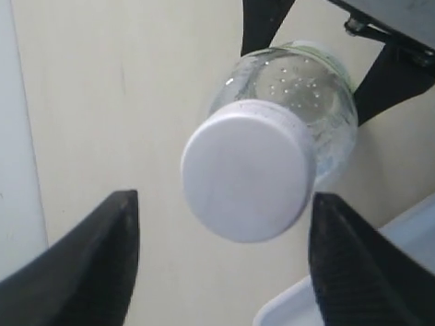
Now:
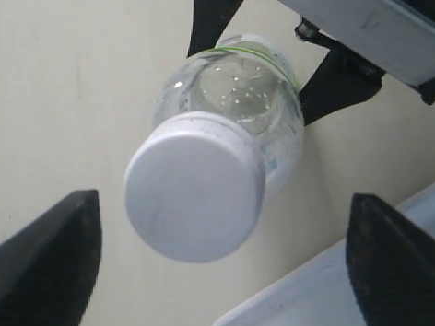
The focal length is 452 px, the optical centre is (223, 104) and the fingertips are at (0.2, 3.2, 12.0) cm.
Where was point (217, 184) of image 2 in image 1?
[268, 161]
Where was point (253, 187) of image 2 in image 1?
[303, 165]
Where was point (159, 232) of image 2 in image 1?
[213, 212]
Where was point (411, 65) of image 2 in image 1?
out of view
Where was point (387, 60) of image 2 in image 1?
out of view
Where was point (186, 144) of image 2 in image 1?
[239, 125]
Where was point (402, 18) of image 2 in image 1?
out of view
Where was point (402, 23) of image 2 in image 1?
out of view
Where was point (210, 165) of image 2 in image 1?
[261, 144]
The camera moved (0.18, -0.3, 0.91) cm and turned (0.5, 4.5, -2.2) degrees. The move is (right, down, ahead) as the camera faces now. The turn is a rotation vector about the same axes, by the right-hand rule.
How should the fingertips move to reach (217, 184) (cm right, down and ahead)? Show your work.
Same point in image 1: (268, 161)
Lens distortion: small
Corrected for the turn = (268, 161) rotated by (-0.5, -4.5, 2.2) degrees = (230, 166)
Shift in y = 166 - 184 = -18 px
Pixels from centre = 166 - 104 = 62 px
Depth = (focal length × move down - pixels from centre × move ahead) / shift = (452 × (-0.3) - 62 × 0.91) / (-18) = (-135.6 - 56.42) / (-18) = -192.02 / (-18) = 10.7 cm
Right of the camera = (x - centre x) × depth / focal length = (217 - 223) × 10.7 / 452 = -0.1 cm
Down from the camera = (y - centre y) × depth / focal length = (184 - 104) × 10.7 / 452 = 1.9 cm
Offset = (right, down, depth) - fingertips = (-0.1, 1.9, 10.7) - (0.2, 3.2, 12.0) = (-0.3, -1.3, -1.3) cm
Is that point where the fingertips would close? maybe
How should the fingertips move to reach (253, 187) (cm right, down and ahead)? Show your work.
Same point in image 1: (303, 165)
Lens distortion: small
Corrected for the turn = (303, 165) rotated by (-0.5, -4.5, 2.2) degrees = (264, 171)
Shift in y = 171 - 187 = -16 px
Pixels from centre = 171 - 104 = 67 px
Depth = (focal length × move down - pixels from centre × move ahead) / shift = (452 × (-0.3) - 67 × 0.91) / (-16) = (-135.6 - 60.97) / (-16) = -196.57 / (-16) = 12.3 cm
Right of the camera = (x - centre x) × depth / focal length = (253 - 223) × 12.3 / 452 = 0.8 cm
Down from the camera = (y - centre y) × depth / focal length = (187 - 104) × 12.3 / 452 = 2.3 cm
Offset = (right, down, depth) - fingertips = (0.8, 2.3, 12.3) - (0.2, 3.2, 12.0) = (0.6, -0.9, 0.3) cm
Is that point where the fingertips would close? maybe
